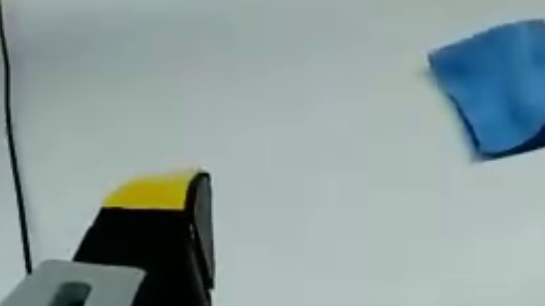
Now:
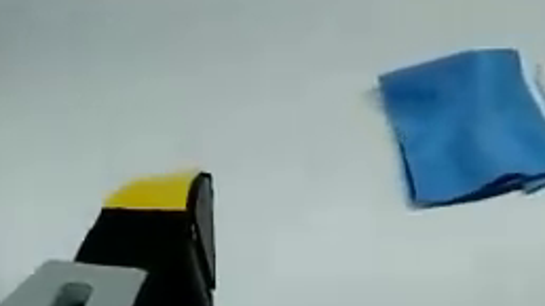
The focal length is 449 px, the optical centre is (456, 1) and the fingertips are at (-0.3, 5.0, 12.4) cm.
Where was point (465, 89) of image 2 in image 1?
[504, 58]
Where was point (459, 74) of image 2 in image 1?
[496, 46]
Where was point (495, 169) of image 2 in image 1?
out of view
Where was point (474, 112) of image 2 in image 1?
[516, 76]
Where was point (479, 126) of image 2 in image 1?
[524, 86]
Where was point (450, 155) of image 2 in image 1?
[504, 111]
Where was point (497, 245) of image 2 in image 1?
out of view
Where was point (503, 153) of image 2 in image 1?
out of view
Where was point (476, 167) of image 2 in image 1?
[529, 118]
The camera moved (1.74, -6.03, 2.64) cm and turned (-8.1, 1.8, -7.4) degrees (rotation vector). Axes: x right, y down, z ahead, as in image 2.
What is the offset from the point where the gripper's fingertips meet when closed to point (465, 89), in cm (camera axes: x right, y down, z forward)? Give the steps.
Match in image 1: (504, 58)
Lens distortion: small
Corrected for the turn = (504, 58) rotated by (8.1, -1.8, 7.4) degrees = (486, -1)
Disparity in y = -1 − 89 = -90 px
Pixels from centre = -1 − 1 = -2 px
Depth = (focal length × move down − pixels from centre × move ahead) / disparity = (449 × (-6.03) − (-2) × 2.64) / (-90) = (-2707.47 − (-5.28)) / (-90) = -2702.19 / (-90) = 30.0 cm
Right of the camera = (x − centre x) × depth / focal length = (465 − 456) × 30.0 / 449 = 0.6 cm
Down from the camera = (y − centre y) × depth / focal length = (89 − 1) × 30.0 / 449 = 5.9 cm
Offset = (right, down, depth) − fingertips = (0.6, 5.9, 30.0) − (-0.3, 5.0, 12.4) = (0.9, 0.9, 17.6) cm
Between the fingers? no
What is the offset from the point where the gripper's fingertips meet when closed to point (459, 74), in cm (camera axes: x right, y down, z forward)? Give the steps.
Match in image 1: (496, 46)
Lens distortion: small
Corrected for the turn = (496, 46) rotated by (8.1, -1.8, 7.4) degrees = (480, -14)
Disparity in y = -14 − 74 = -88 px
Pixels from centre = -14 − 1 = -15 px
Depth = (focal length × move down − pixels from centre × move ahead) / disparity = (449 × (-6.03) − (-15) × 2.64) / (-88) = (-2707.47 − (-39.6)) / (-88) = -2667.87 / (-88) = 30.3 cm
Right of the camera = (x − centre x) × depth / focal length = (459 − 456) × 30.3 / 449 = 0.2 cm
Down from the camera = (y − centre y) × depth / focal length = (74 − 1) × 30.3 / 449 = 4.9 cm
Offset = (right, down, depth) − fingertips = (0.2, 4.9, 30.3) − (-0.3, 5.0, 12.4) = (0.5, -0.1, 17.9) cm
Between the fingers? no
